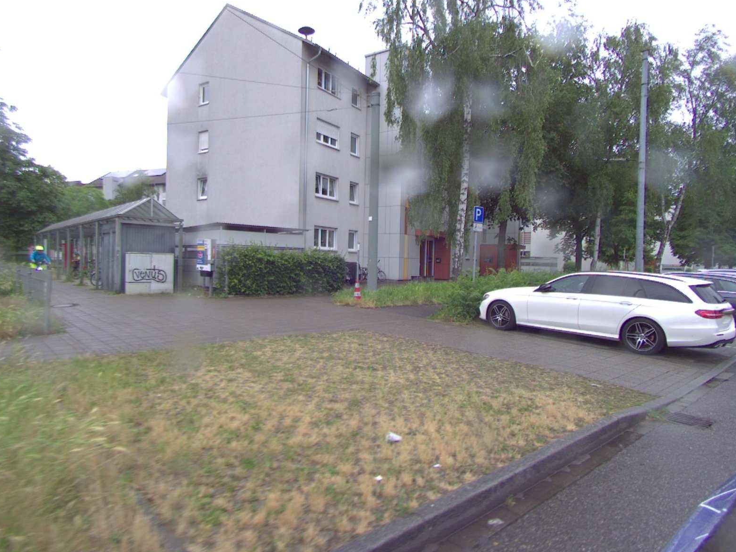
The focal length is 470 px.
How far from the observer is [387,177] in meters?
26.8

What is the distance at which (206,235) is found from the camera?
16693 millimetres

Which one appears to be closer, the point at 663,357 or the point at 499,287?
the point at 663,357

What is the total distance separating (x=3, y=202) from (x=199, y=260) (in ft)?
84.9

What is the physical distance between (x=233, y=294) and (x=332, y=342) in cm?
784

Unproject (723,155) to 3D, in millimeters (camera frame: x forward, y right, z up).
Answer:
(31300, 22462, 7333)

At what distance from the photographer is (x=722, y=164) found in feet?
103

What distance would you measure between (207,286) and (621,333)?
41.1 ft

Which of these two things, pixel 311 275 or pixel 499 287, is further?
pixel 311 275

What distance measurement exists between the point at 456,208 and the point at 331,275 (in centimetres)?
581

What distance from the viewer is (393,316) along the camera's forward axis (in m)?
12.0

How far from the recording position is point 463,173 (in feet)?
58.1

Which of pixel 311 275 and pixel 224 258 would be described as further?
pixel 311 275

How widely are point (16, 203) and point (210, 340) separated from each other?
32256mm

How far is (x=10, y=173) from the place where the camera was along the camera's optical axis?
114 ft

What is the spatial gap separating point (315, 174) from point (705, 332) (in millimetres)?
18205

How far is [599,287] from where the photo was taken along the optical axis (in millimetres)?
9804

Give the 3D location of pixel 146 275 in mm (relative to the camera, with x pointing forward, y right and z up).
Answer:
(15556, -7571, 23)

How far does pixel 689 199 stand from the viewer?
3738 cm

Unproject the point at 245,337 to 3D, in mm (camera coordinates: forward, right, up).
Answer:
(8441, -2228, -1081)

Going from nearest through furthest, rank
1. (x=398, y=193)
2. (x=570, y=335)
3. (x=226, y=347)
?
(x=226, y=347)
(x=570, y=335)
(x=398, y=193)

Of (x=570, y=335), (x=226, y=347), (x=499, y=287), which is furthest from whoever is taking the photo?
(x=499, y=287)

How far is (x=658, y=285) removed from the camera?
902 cm
